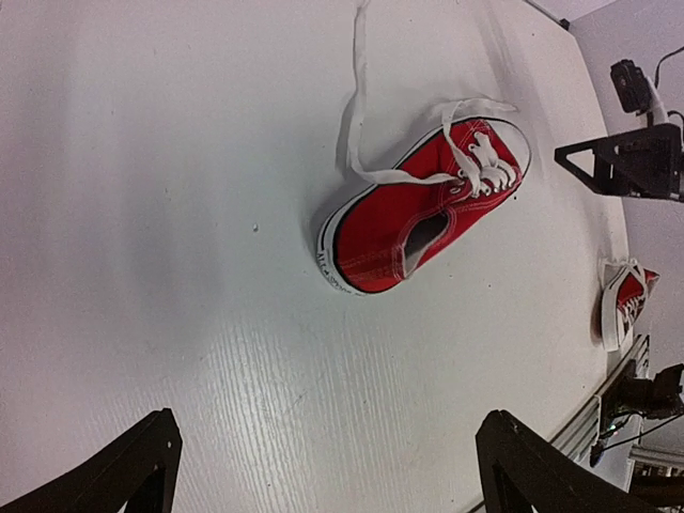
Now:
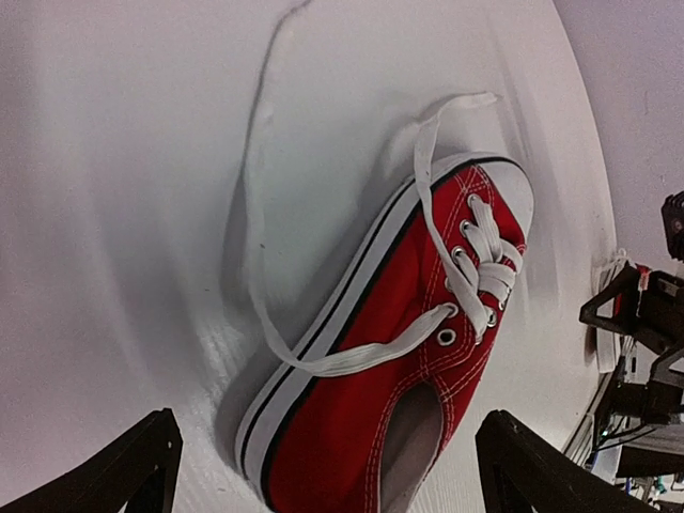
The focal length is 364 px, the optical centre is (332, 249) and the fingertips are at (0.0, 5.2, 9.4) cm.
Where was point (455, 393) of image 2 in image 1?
[459, 212]
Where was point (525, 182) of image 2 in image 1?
[518, 140]
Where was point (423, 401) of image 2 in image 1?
[440, 223]
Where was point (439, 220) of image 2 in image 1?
[454, 139]
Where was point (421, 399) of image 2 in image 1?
[438, 222]
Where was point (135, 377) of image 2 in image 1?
[272, 177]
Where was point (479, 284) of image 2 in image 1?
[480, 174]
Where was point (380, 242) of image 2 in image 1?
[418, 144]
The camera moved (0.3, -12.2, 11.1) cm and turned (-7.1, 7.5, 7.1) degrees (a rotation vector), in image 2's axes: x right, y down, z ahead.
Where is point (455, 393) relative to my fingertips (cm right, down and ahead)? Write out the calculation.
Same point in image 1: (459, 212)
Lens distortion: too large to triangulate
Estimated depth ≈ 14.5 cm
Right of the camera ≈ 5.4 cm
Down from the camera ≈ 6.3 cm
From the fingertips = (right, down, depth) − fingertips = (5.4, 6.3, 14.5) − (0.0, 5.2, 9.4) = (5.4, 1.1, 5.1) cm
Between the fingers? no
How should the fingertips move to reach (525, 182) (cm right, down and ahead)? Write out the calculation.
Same point in image 1: (518, 140)
Lens distortion: too large to triangulate
Estimated depth ≈ 21.4 cm
Right of the camera ≈ 12.7 cm
Down from the camera ≈ -4.4 cm
From the fingertips = (right, down, depth) − fingertips = (12.7, -4.4, 21.4) − (0.0, 5.2, 9.4) = (12.7, -9.6, 12.0) cm
Between the fingers? no
